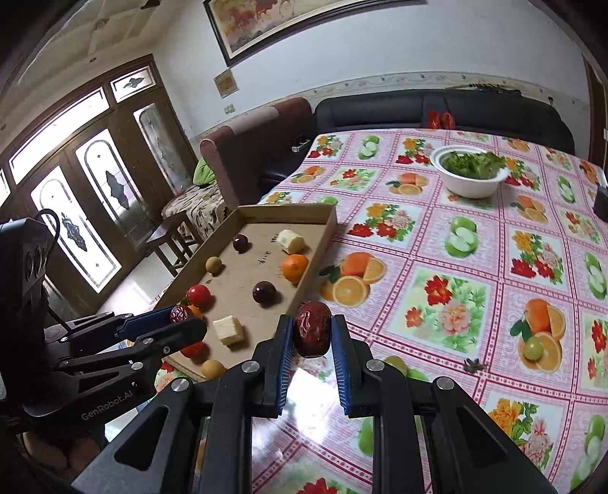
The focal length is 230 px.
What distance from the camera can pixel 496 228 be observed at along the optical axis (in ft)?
0.860

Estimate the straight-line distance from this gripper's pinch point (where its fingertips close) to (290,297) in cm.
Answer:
16.0

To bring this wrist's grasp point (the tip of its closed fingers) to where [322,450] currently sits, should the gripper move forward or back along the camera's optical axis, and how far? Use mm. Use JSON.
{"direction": "forward", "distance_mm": 21}

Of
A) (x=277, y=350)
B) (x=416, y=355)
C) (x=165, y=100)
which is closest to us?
(x=277, y=350)

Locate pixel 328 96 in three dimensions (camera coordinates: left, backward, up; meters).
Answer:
(-0.151, -1.559, 1.341)

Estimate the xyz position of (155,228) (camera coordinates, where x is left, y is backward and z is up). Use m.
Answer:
(2.111, -2.665, 0.446)

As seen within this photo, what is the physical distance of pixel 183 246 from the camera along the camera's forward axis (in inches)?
75.57

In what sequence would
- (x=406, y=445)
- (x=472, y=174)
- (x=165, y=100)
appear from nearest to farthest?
(x=406, y=445)
(x=472, y=174)
(x=165, y=100)

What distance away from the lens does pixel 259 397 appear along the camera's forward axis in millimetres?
68

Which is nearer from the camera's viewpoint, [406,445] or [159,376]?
[406,445]

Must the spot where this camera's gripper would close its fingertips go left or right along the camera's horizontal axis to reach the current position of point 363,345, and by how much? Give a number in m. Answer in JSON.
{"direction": "right", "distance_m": 0.022}

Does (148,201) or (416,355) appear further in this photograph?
(148,201)

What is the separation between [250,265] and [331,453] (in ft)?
0.920

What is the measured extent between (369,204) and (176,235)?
1.911 metres

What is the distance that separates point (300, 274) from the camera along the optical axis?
0.283 m

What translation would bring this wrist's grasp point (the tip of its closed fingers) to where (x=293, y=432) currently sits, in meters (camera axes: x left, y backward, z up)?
(0.016, -0.040, -0.117)

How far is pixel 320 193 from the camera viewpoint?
46.1 centimetres

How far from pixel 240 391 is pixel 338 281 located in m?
0.235

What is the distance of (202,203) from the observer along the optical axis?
6.105 ft

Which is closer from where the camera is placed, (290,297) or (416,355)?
(416,355)

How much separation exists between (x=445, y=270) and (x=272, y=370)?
249 mm

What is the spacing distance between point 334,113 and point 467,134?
1283 millimetres

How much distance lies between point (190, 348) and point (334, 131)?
165.9 cm

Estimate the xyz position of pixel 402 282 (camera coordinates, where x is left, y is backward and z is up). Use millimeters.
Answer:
(-108, -259, -24)

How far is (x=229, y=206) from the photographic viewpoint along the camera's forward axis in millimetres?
1533

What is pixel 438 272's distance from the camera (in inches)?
9.92

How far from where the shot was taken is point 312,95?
160.9 cm
